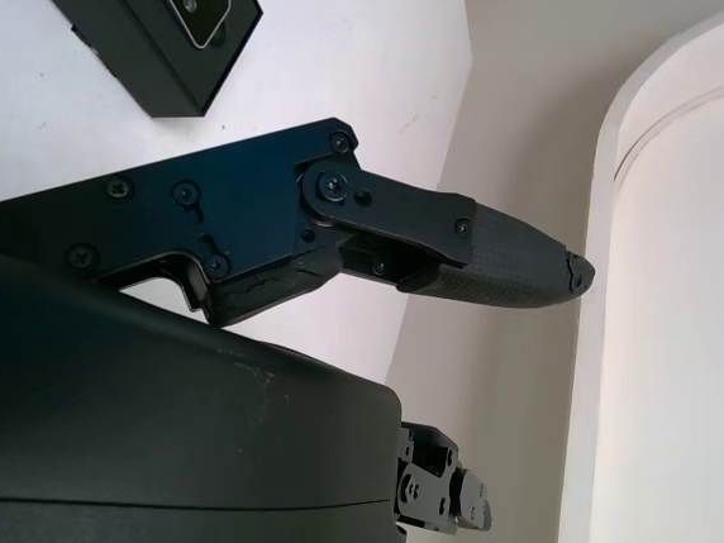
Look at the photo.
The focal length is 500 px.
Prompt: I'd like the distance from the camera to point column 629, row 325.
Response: About 78.8 cm.

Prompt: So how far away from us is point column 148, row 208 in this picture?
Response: I'd estimate 7.8 cm.

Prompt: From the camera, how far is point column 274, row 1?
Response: Roughly 36.4 cm from the viewpoint.

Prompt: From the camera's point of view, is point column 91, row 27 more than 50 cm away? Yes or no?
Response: No

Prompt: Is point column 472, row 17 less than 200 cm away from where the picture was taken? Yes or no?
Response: Yes

